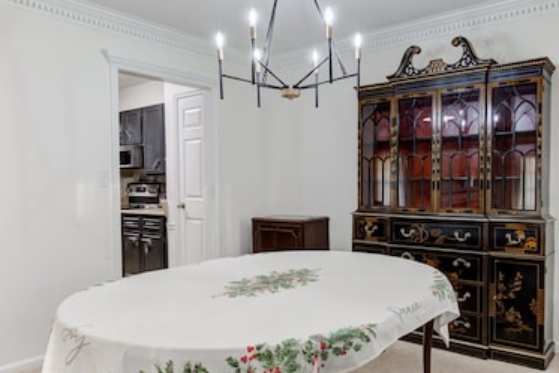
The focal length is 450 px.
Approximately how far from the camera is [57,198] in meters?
3.08

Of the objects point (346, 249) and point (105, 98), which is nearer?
point (105, 98)

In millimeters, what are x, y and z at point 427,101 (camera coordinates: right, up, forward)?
(1109, 636, 3311)

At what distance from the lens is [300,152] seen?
4364 millimetres

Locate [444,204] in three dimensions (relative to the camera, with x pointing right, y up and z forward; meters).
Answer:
(1.20, -0.13, 3.20)

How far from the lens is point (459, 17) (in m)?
3.34

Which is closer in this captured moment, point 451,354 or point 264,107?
point 451,354

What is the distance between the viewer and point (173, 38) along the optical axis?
3796 millimetres

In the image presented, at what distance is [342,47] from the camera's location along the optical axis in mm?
4023

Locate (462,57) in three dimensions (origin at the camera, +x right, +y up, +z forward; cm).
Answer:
(132, 93, 319)

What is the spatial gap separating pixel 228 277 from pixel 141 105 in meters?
4.31

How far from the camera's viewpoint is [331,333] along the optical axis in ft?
4.40

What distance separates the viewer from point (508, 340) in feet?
9.49

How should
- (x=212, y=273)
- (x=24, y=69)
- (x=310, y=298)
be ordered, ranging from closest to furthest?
1. (x=310, y=298)
2. (x=212, y=273)
3. (x=24, y=69)

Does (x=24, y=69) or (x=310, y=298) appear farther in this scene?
(x=24, y=69)

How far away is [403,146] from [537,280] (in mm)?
1312

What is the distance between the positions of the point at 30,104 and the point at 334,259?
218cm

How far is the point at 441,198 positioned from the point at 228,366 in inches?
96.2

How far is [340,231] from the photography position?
13.4 ft

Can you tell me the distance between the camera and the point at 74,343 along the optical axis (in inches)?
52.8

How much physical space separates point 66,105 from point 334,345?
2.63 metres

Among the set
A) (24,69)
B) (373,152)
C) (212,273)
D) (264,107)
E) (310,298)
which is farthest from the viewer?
(264,107)

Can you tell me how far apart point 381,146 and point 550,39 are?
1376mm
